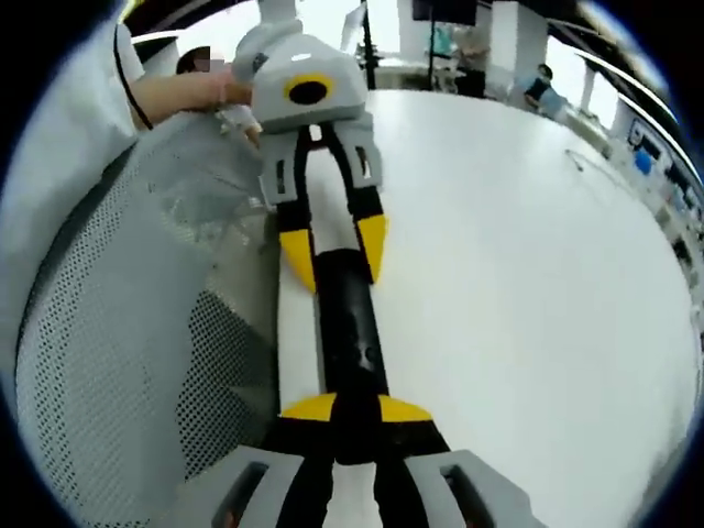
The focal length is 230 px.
[request] How far away from the viewer does point column 316, row 158 sit?
Options: 29.8cm | 59.6cm
[reply] 29.8cm
[request] Point column 455, row 425 nearer to the lens than point column 460, row 172?
Options: No | Yes
[reply] Yes
[request] What's the depth to point column 529, row 144?
Options: 59.2cm | 33.9cm | 103.4cm | 19.4cm
[reply] 33.9cm
[request] I'm checking: point column 505, row 439 further than 7cm from the camera?
Options: Yes | No
[reply] Yes
